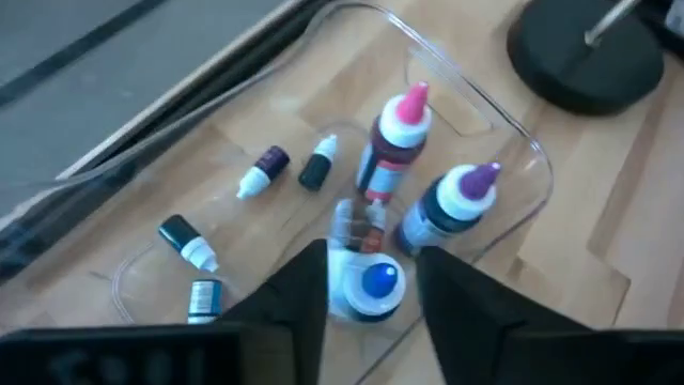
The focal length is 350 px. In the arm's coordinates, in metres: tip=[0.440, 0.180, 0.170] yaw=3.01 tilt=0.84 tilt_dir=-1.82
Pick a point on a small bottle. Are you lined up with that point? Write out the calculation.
Small bottle: at (402, 123)
Going straight down, the gripper lands at: (354, 291)
Gap right in the picture ≈ 0.025 m
Gap up in the picture ≈ 0.087 m
Picture right, in the arm's axes = (cos(yaw), sin(yaw)) = (cos(3.01), sin(3.01)) = (-0.991, 0.131)
Picture up, in the arm's axes = (-sin(yaw), cos(yaw)) = (-0.131, -0.991)
Move = gap right × picture right + gap up × picture up = 0.025 × (-0.991, 0.131) + 0.087 × (-0.131, -0.991) = (-0.036, -0.083) m
Target = tip + move = (0.440, 0.180) + (-0.036, -0.083) = (0.404, 0.097) m
Distance to move = √((-0.036)² + (-0.083)²) = 0.090 m
Lined up (within 0.02 m)? 0.090 ≥ 0.02, so no
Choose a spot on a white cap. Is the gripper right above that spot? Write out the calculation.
White cap: at (254, 181)
Going straight down, the gripper lands at: (354, 291)
Gap right in the picture ≈ -0.063 m
Gap up in the picture ≈ 0.098 m
Picture right, in the arm's axes = (cos(yaw), sin(yaw)) = (cos(3.01), sin(3.01)) = (-0.991, 0.131)
Picture up, in the arm's axes = (-sin(yaw), cos(yaw)) = (-0.131, -0.991)
Move = gap right × picture right + gap up × picture up = -0.063 × (-0.991, 0.131) + 0.098 × (-0.131, -0.991) = (0.050, -0.105) m
Target = tip + move = (0.440, 0.180) + (0.050, -0.105) = (0.490, 0.075) m
Distance to move = √(0.050² + (-0.105)²) = 0.116 m
Lined up (within 0.02 m)? 0.116 ≥ 0.02, so no
